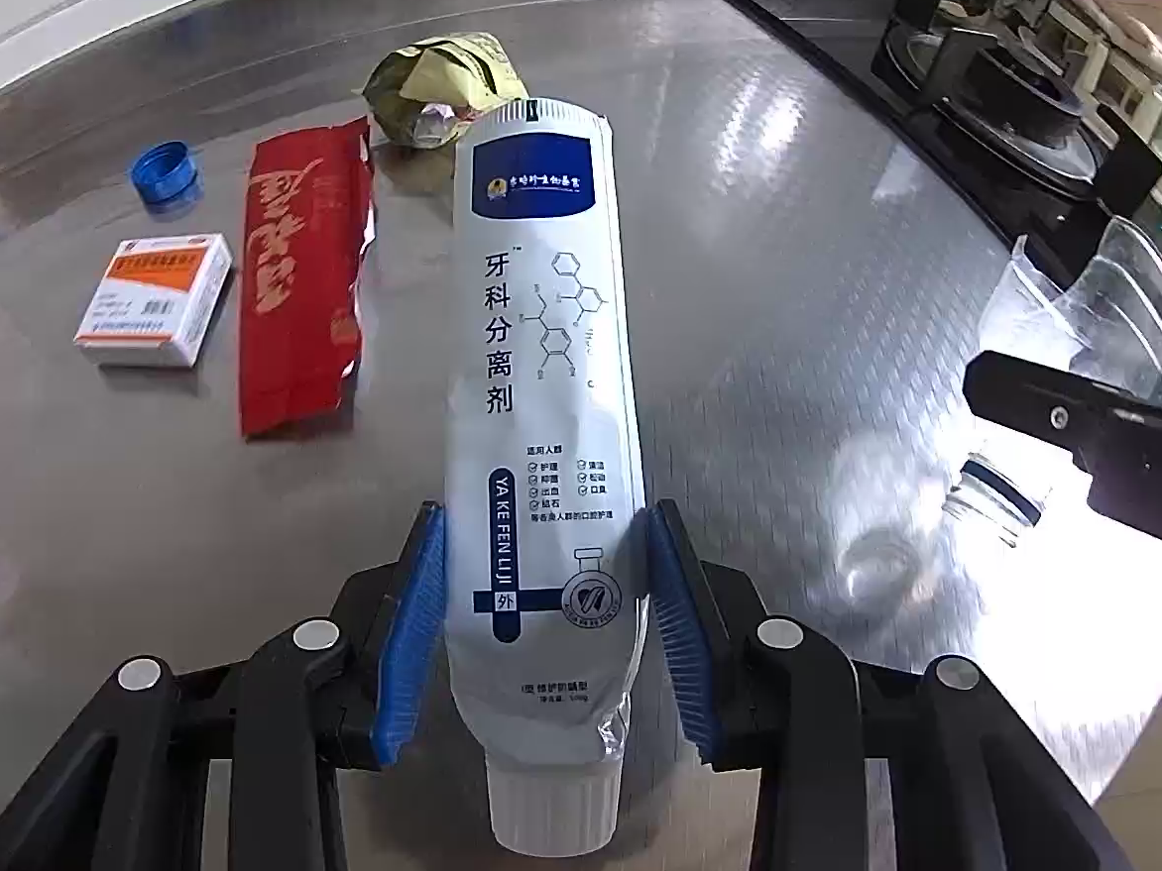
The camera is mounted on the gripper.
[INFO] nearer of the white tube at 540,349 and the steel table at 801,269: The white tube
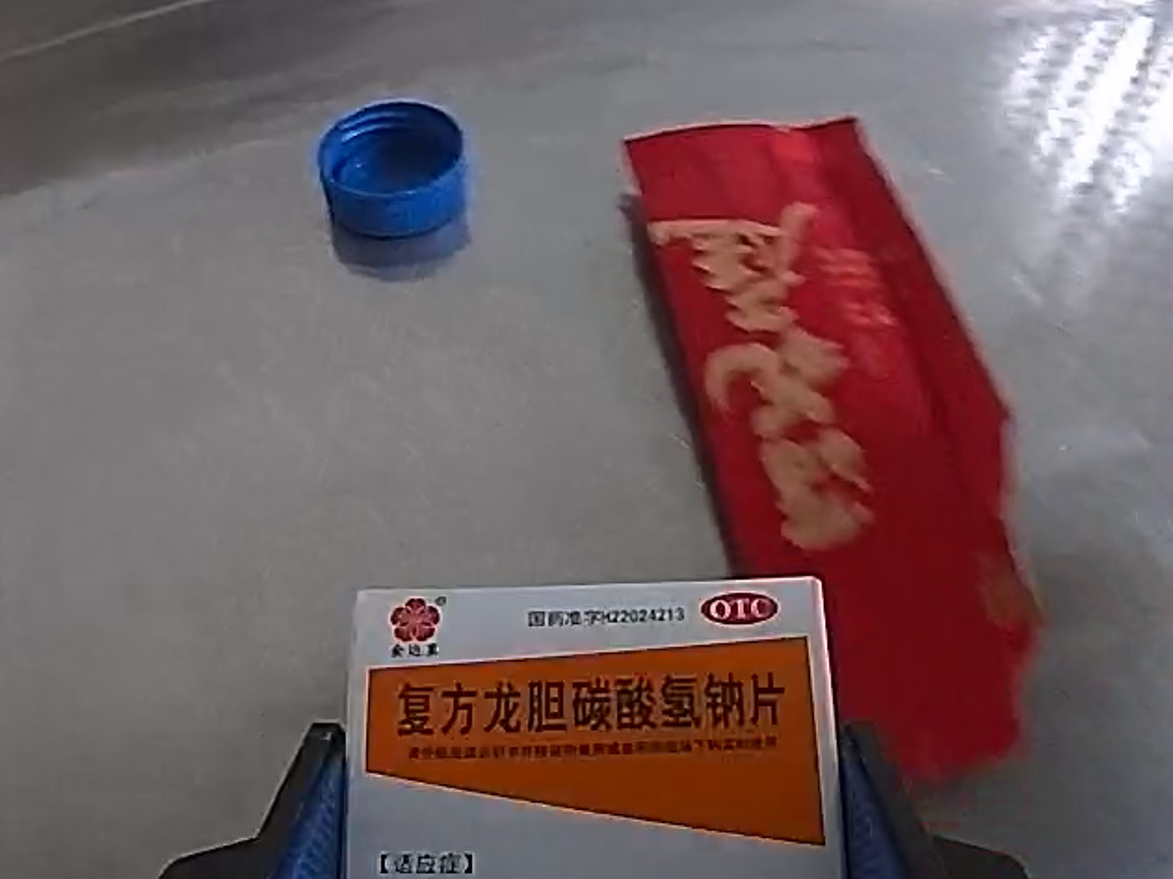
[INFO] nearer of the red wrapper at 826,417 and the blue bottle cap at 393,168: The red wrapper
